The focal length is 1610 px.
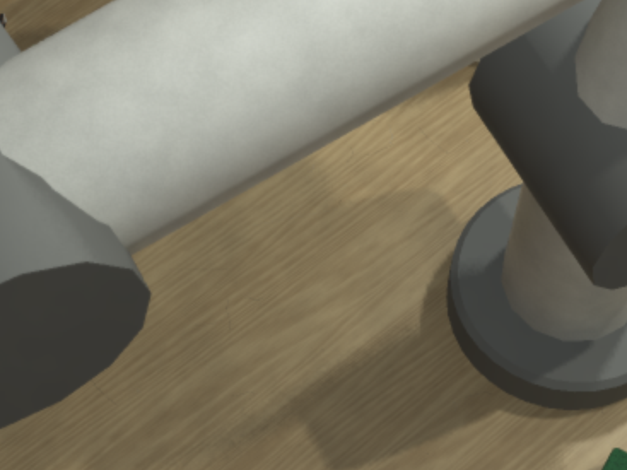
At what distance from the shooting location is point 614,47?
713mm

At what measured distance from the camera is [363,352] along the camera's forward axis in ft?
3.07

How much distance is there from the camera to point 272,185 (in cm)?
98.9

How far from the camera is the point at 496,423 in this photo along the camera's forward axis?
3.008 feet

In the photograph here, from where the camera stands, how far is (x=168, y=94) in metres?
0.53

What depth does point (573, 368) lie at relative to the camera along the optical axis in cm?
89.5

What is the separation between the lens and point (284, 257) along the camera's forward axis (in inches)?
38.03

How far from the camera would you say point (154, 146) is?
53.1 cm
